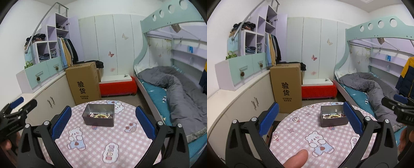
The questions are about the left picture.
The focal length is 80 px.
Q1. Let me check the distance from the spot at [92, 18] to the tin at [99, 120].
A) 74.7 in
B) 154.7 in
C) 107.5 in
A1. A) 74.7 in

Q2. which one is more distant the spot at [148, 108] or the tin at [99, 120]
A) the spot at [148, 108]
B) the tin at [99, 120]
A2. A) the spot at [148, 108]

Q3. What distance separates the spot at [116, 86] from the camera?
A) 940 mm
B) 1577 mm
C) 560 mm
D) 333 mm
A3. B) 1577 mm

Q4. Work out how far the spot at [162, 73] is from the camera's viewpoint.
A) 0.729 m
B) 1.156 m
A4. B) 1.156 m

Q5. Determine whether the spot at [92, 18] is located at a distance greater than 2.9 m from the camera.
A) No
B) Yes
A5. A) No

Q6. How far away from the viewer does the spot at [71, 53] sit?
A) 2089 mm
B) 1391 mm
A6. B) 1391 mm

